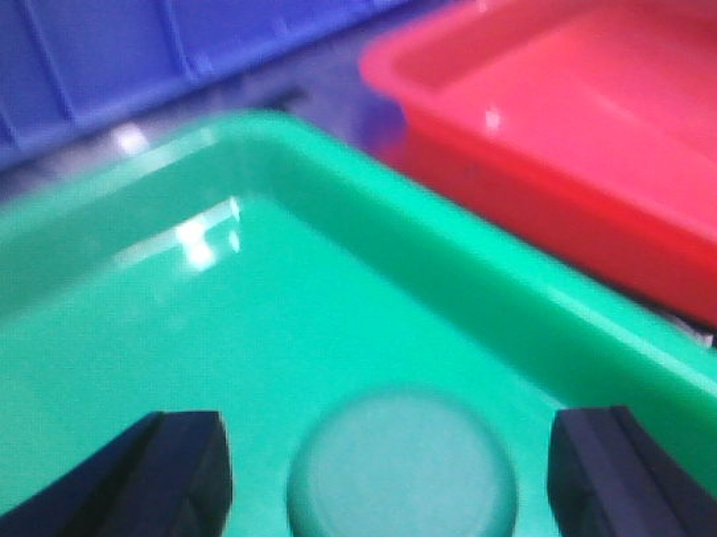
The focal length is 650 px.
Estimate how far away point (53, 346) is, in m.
0.24
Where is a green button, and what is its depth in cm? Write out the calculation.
Pixel: (402, 495)
Edge pixels: (287, 511), (516, 511)
Span in pixels = 516 - 287 = 229 px
Physical span ≈ 3.9 cm
Distance from the camera = focal length * physical span / span in pixels = 650 * 3.9 / 229 = 11.1 cm
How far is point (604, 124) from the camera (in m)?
0.33
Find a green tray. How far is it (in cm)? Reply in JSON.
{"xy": [139, 330], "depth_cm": 24.6}
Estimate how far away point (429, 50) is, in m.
0.35
